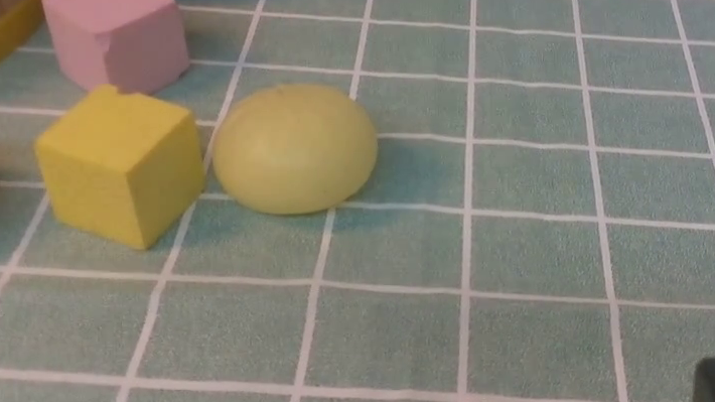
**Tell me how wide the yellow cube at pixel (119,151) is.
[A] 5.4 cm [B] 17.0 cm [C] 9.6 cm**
A

